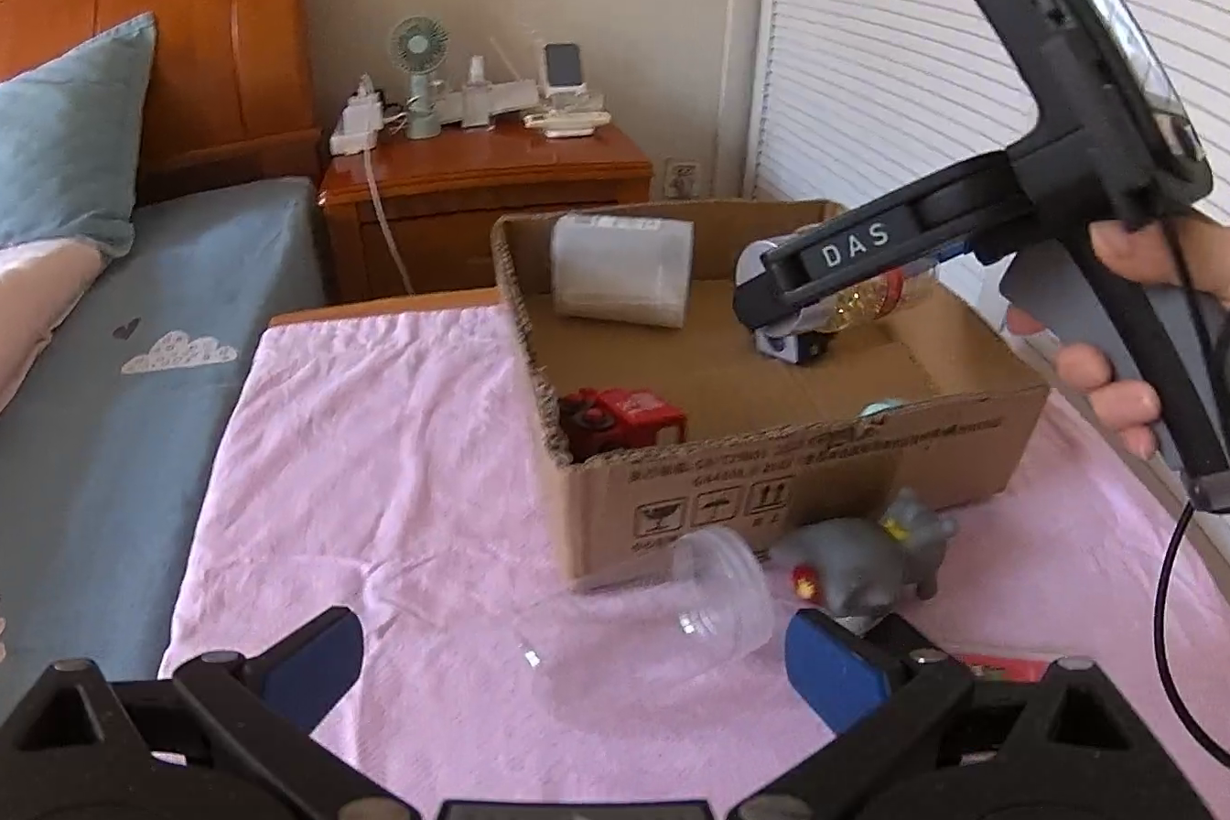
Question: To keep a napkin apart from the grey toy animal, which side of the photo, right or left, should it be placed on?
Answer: left

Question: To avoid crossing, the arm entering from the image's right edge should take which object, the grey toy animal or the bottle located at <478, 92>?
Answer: the grey toy animal

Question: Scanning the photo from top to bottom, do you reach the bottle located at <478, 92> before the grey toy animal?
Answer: yes

